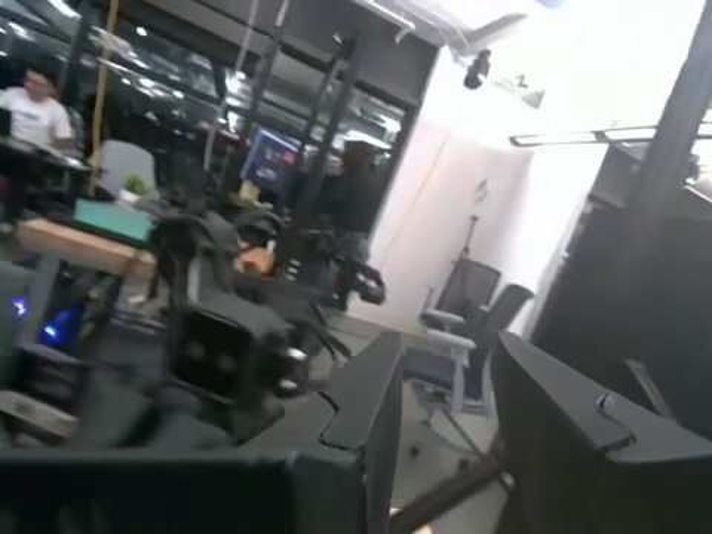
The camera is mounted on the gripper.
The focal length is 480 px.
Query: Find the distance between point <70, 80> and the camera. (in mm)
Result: 3990 mm
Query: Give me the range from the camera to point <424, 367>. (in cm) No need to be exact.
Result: 253 cm
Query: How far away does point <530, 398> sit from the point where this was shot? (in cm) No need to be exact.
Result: 8 cm
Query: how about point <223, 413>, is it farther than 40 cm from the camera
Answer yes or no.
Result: No
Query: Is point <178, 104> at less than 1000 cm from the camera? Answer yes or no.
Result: Yes
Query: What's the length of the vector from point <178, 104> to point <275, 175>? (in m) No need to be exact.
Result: 1.50 m
